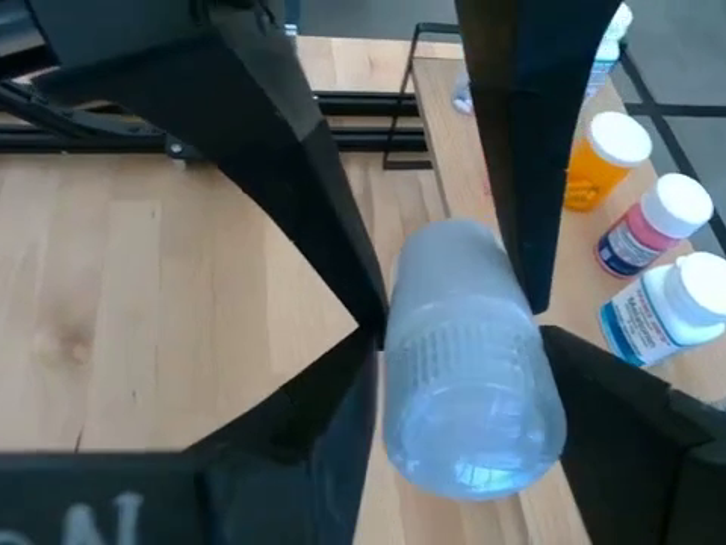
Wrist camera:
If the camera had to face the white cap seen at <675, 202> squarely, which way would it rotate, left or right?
right

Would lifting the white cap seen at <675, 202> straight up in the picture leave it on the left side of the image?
no

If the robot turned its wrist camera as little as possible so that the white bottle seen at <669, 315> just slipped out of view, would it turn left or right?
left

